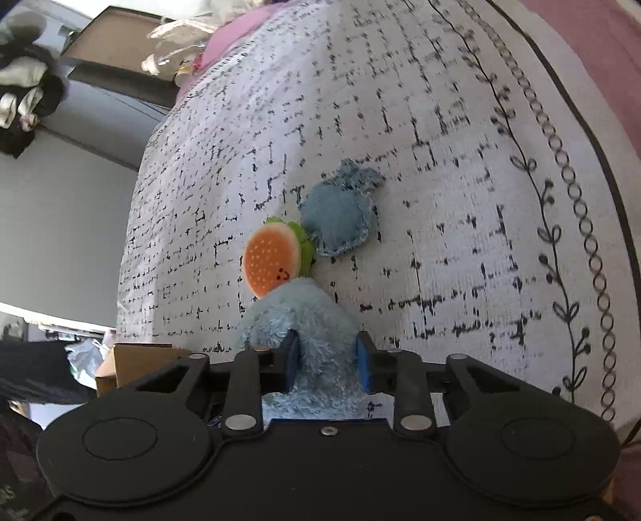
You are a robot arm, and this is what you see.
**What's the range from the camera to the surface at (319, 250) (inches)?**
8.1

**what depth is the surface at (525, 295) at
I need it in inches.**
5.5

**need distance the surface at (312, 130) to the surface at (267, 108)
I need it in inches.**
3.9

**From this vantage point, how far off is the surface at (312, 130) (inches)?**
9.9

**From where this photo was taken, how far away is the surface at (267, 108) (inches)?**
12.1

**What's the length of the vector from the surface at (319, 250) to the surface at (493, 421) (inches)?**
6.6

